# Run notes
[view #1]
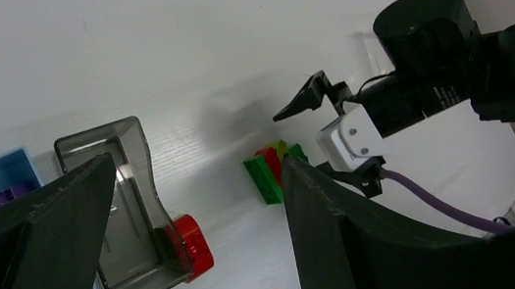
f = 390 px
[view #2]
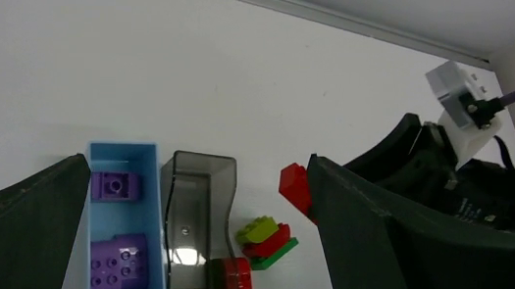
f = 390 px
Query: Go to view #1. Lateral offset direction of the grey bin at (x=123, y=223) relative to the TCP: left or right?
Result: Easy: left.
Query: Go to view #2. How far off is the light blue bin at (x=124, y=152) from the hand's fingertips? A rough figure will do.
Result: The gap is 31 centimeters.
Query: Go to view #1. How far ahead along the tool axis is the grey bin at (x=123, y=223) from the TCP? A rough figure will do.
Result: 9 centimeters more.
